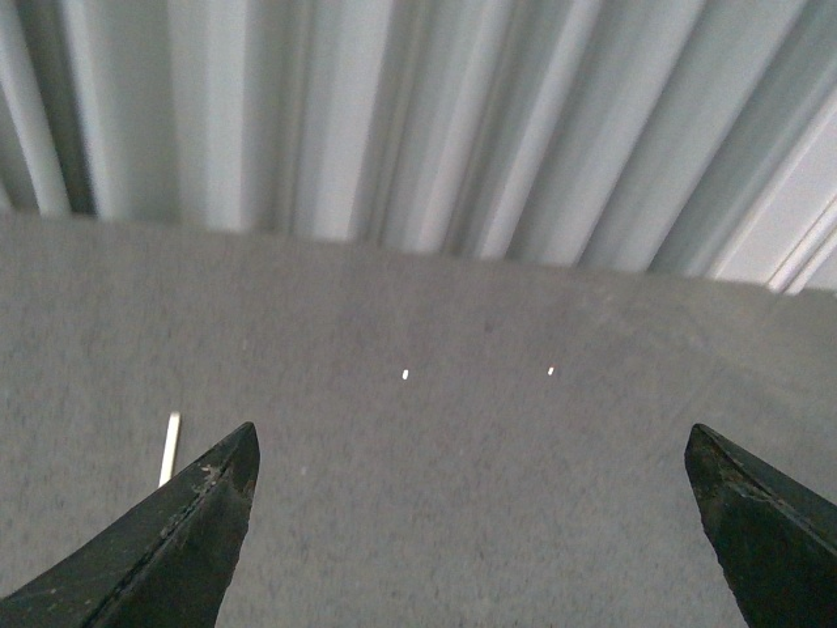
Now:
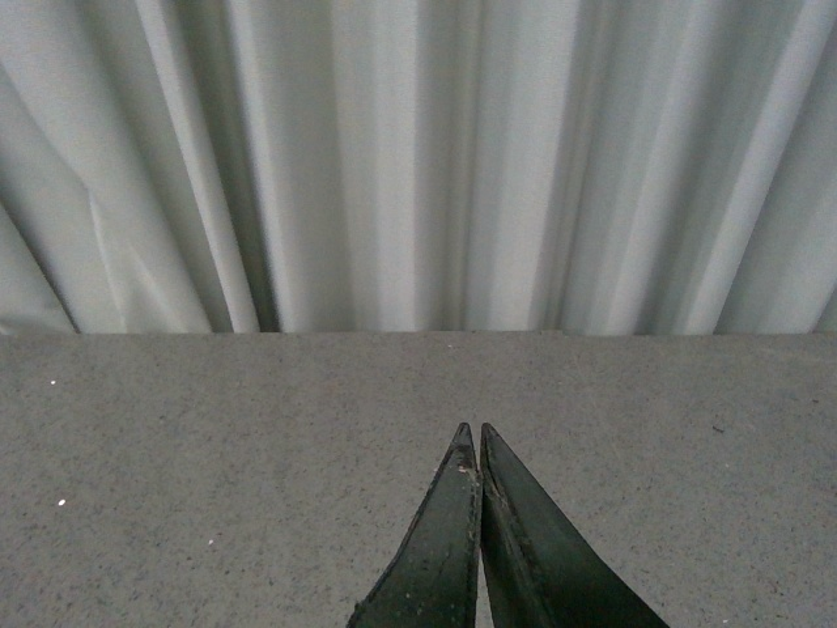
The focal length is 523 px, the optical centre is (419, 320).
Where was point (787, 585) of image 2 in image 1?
[510, 431]
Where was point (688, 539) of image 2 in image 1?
[447, 402]
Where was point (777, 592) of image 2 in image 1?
[502, 435]
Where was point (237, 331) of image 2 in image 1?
[43, 207]
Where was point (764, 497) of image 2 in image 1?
[510, 376]
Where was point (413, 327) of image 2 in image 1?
[240, 225]
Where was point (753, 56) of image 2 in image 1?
[547, 22]
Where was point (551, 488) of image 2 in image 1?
[345, 363]
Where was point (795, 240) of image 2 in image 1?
[570, 187]
